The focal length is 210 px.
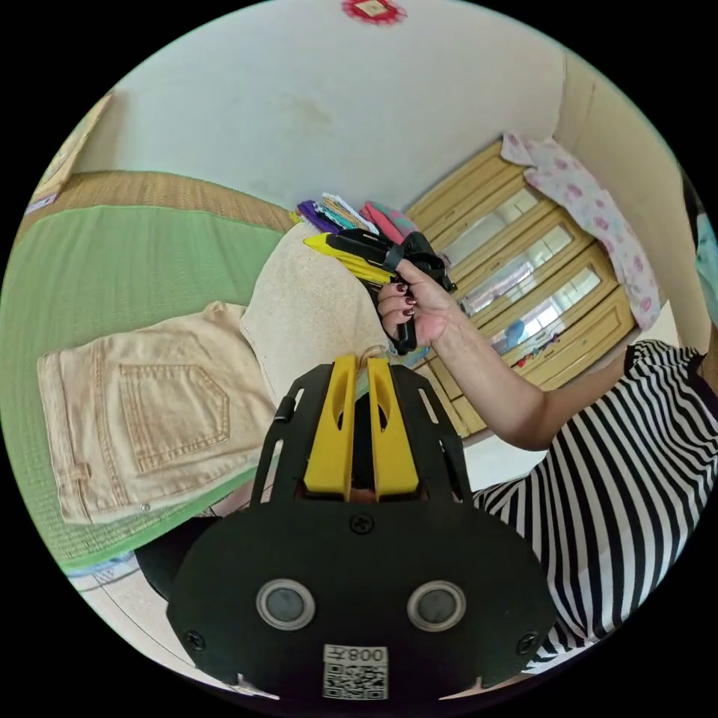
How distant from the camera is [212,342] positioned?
1.365 feet

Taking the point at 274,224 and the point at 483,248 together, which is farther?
the point at 483,248

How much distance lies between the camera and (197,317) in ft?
1.326

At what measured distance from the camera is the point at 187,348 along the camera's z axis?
366 mm

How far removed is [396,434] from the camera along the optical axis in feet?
0.259

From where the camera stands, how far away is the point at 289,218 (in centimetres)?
109.2

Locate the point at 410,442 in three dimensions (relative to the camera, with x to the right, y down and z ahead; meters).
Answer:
(0.018, 0.029, 0.076)

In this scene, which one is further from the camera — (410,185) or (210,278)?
(410,185)

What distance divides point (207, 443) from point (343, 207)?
1.501 meters

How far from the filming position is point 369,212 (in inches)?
54.32

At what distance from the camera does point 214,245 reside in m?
0.573

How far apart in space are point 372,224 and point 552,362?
6.879ft

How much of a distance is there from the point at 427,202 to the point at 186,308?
7.132 feet

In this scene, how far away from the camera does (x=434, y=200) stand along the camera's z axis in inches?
63.11

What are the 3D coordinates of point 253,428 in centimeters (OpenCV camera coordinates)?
(-23.1, 13.0, 39.4)

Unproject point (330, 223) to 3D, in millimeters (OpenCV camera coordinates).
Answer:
(-215, -917, 1160)

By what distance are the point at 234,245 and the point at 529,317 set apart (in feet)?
7.642

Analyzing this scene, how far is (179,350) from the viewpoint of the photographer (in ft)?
1.149

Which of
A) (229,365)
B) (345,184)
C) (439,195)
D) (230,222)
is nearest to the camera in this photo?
(229,365)

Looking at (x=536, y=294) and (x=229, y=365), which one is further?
(x=536, y=294)

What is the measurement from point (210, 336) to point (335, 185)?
1.334m

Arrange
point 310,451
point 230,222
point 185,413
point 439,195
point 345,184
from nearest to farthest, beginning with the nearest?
1. point 310,451
2. point 185,413
3. point 230,222
4. point 345,184
5. point 439,195

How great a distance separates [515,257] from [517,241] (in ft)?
0.502
